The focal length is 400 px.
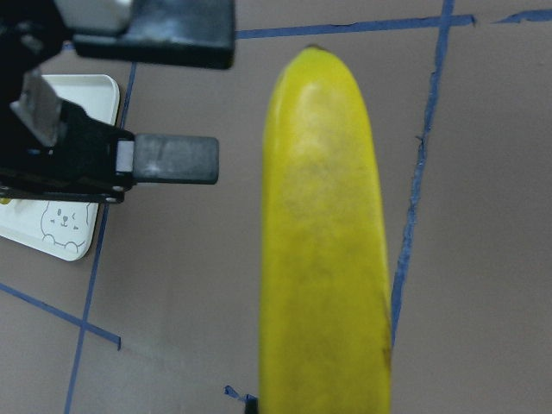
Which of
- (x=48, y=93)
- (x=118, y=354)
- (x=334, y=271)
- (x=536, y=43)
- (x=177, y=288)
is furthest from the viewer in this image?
(x=118, y=354)

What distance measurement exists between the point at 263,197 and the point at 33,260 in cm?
61.3

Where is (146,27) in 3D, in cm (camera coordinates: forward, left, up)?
(11.3, 3.7, 5.1)

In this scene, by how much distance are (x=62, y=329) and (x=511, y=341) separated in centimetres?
55.2

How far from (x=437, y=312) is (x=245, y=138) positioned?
0.27 metres

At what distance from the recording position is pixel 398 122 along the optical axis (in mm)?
375

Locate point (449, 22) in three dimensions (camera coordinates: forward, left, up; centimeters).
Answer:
(36.2, -15.7, 16.7)

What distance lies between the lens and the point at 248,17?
47.0 cm

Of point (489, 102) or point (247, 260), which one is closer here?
point (489, 102)

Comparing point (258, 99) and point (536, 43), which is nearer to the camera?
point (536, 43)

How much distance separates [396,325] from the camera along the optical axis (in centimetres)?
35.7

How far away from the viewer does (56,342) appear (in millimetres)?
566

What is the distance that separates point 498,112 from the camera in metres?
0.34

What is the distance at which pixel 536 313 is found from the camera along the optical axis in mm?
309

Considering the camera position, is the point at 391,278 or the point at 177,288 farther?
the point at 177,288

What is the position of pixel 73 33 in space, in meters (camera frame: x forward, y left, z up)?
(0.113, 0.058, 0.049)

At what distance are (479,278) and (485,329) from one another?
0.04 meters

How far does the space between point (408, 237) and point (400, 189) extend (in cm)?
4.5

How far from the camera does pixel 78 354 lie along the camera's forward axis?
54.3 cm

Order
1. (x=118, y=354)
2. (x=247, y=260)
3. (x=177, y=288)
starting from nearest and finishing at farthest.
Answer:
(x=247, y=260) → (x=177, y=288) → (x=118, y=354)

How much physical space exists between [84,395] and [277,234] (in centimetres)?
54.1

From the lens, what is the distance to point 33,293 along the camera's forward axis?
0.60 meters

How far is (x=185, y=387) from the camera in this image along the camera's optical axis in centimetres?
45.6
